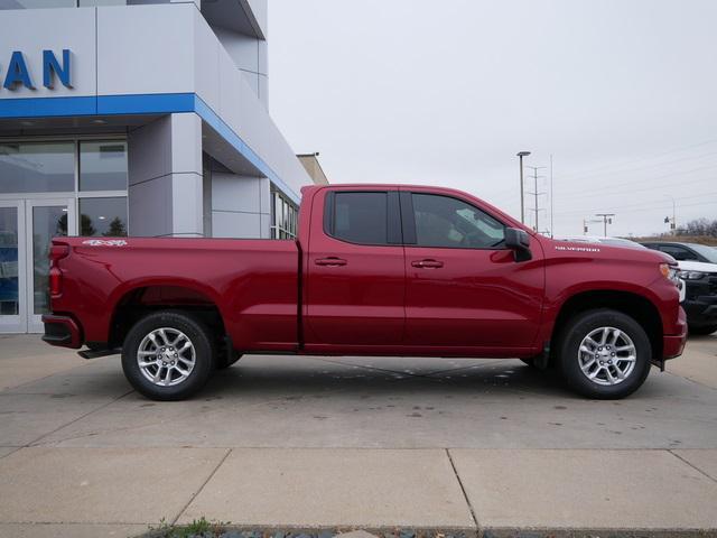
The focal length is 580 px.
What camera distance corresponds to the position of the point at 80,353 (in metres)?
5.61

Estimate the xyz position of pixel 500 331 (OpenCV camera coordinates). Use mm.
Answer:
(1333, 585, 5457)

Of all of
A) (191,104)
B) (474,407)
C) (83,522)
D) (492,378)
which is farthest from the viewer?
(191,104)

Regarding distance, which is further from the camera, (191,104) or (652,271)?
(191,104)

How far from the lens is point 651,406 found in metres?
5.48

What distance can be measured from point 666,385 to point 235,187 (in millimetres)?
12194

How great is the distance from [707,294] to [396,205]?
6.81 meters

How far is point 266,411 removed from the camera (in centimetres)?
529

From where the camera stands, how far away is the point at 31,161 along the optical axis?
11555 millimetres

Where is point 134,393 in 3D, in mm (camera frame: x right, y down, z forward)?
(-2320, 1297, 6023)

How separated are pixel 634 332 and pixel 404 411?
230 cm

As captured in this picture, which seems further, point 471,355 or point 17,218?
point 17,218

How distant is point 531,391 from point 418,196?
2341 millimetres

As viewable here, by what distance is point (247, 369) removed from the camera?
290 inches

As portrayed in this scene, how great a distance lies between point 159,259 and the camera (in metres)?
5.53

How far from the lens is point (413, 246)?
219 inches

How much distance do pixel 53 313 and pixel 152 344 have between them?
1.06 metres

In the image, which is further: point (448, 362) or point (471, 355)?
point (448, 362)

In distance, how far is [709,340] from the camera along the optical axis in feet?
33.0

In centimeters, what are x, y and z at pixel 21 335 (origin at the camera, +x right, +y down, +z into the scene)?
(-638, 126, 1099)

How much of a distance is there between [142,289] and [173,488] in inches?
104

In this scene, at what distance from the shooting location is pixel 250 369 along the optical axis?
24.2 feet

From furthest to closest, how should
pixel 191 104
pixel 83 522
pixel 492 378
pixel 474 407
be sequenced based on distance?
pixel 191 104 → pixel 492 378 → pixel 474 407 → pixel 83 522
